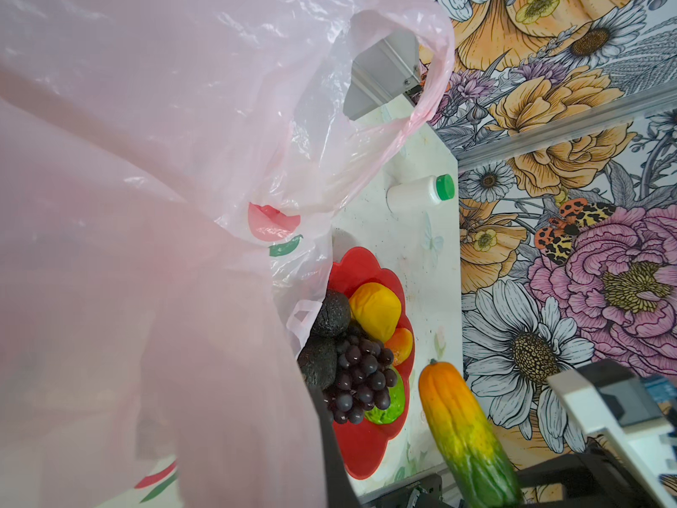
farther from viewpoint point (502, 260) vs point (639, 398) ... point (502, 260)
depth reading for point (441, 350) (meters) ... 0.646
point (536, 107) depth from viewpoint (meters) ... 0.737
point (361, 404) distance from viewpoint (meters) ... 0.335
point (626, 337) distance to camera (meters) ... 0.646
